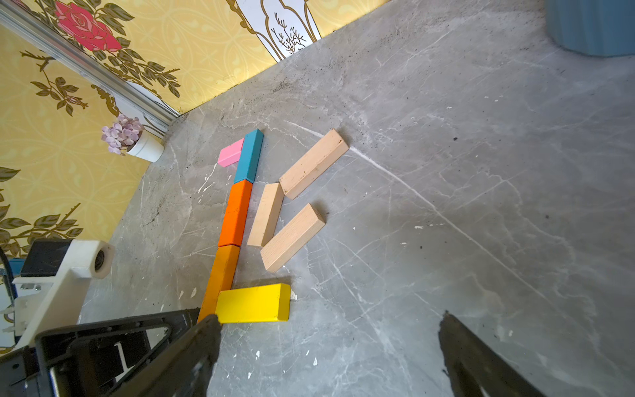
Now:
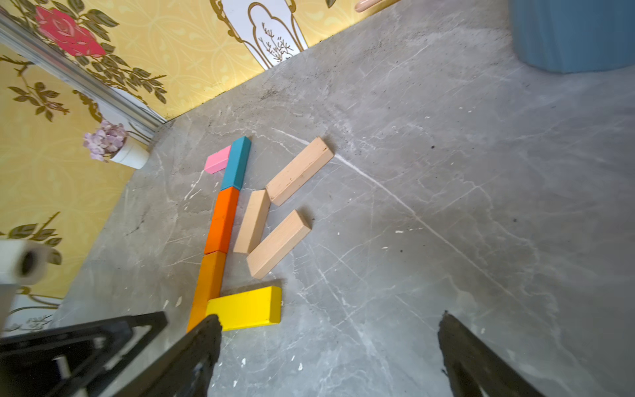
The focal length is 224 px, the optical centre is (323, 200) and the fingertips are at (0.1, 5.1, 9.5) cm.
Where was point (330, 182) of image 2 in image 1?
[344, 175]
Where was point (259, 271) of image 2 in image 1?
[273, 265]
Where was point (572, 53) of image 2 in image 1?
[615, 35]
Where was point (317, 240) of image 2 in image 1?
[332, 234]
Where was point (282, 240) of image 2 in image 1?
[296, 234]
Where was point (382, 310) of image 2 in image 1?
[400, 307]
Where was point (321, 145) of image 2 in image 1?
[336, 137]
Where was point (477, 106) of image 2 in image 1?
[505, 95]
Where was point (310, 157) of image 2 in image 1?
[324, 150]
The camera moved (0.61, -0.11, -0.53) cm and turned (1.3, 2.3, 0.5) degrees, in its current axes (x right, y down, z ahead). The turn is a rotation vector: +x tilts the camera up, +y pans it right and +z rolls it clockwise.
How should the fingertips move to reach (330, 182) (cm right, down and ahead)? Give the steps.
Same point in image 1: (344, 175)
Lens distortion: small
With the camera's turn undone = (344, 175) rotated by (-1.3, -2.3, -0.5) degrees = (335, 180)
Disparity in x = 335 - 330 = 5 px, too small to triangulate
Estimated depth ≈ 25.7 cm
Right of the camera ≈ 0.7 cm
Down from the camera ≈ -1.9 cm
From the fingertips = (right, down, depth) - fingertips = (0.7, -1.9, 25.7) - (0.1, 5.1, 9.5) = (0.6, -7.0, 16.2) cm
Would closing now pinch that exact spot? no
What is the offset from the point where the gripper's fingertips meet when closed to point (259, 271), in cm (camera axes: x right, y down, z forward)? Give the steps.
Same point in image 1: (273, 265)
Lens distortion: small
With the camera's turn undone = (273, 265) rotated by (-1.3, -2.3, -0.5) degrees = (264, 272)
Disparity in x = 264 - 259 = 5 px, too small to triangulate
Estimated depth ≈ 23.5 cm
Right of the camera ≈ -6.8 cm
Down from the camera ≈ 7.0 cm
From the fingertips = (right, down, depth) - fingertips = (-6.8, 7.0, 23.5) - (0.1, 5.1, 9.5) = (-6.9, 1.9, 14.0) cm
Would closing now pinch that exact spot? no
